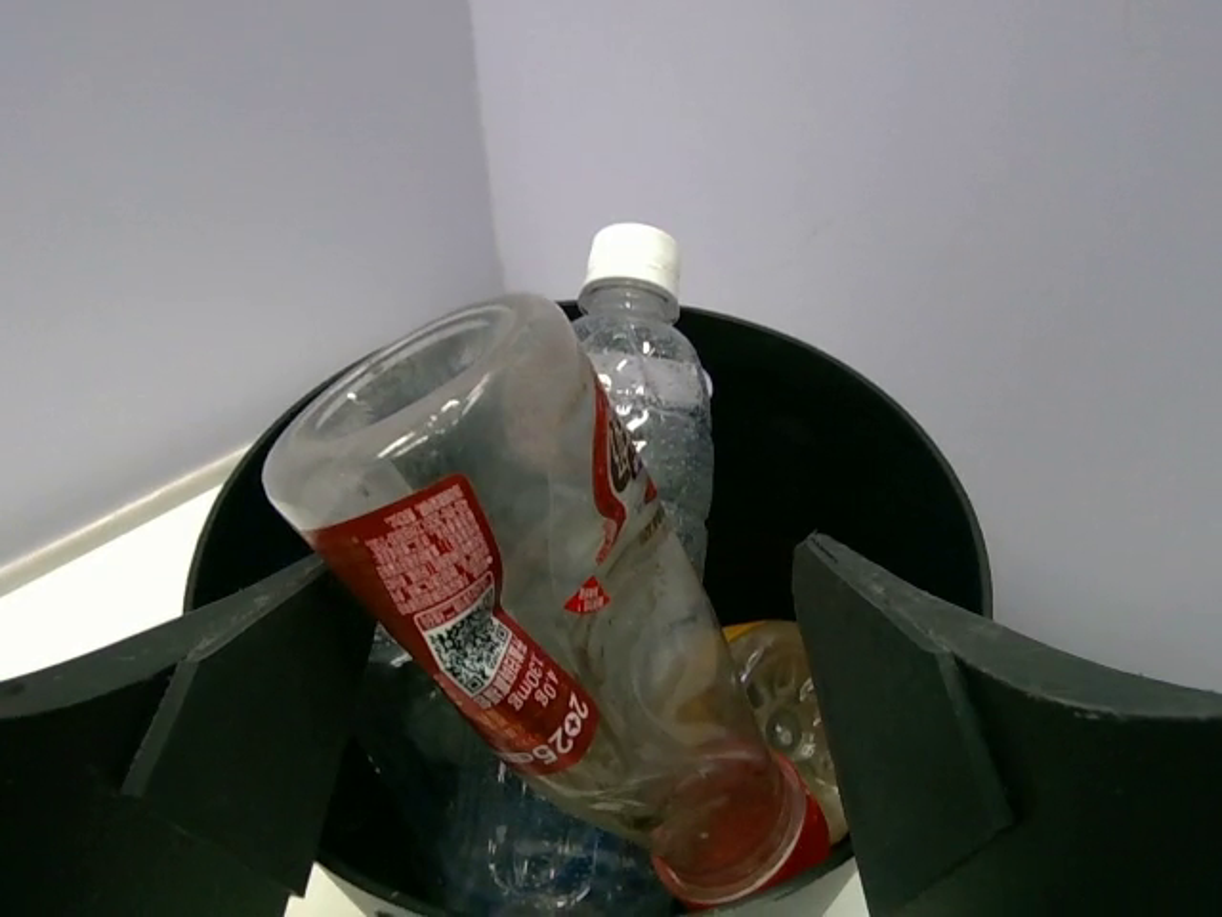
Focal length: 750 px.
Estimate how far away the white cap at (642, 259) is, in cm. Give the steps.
Physical span: about 2.5 cm
Edge pixels: (591, 252), (678, 265)
Span in pixels = sqrt((678 - 591)^2 + (265 - 252)^2) = 88 px
Distance = focal length * physical span / span in pixels = 750 * 2.5 / 88 = 21.3 cm
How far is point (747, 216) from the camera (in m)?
0.442
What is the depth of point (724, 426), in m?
0.267
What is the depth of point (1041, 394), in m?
0.360
